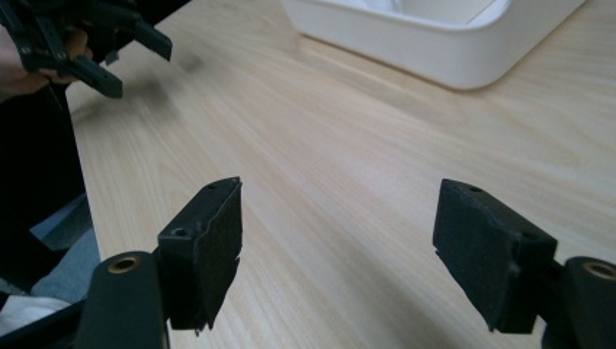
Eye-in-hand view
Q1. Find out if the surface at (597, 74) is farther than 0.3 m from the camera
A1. no

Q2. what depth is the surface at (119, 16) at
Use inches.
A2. Roughly 12.2 in.

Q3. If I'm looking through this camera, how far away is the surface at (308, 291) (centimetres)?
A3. Close to 15.9 cm.

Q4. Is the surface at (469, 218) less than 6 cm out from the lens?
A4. no

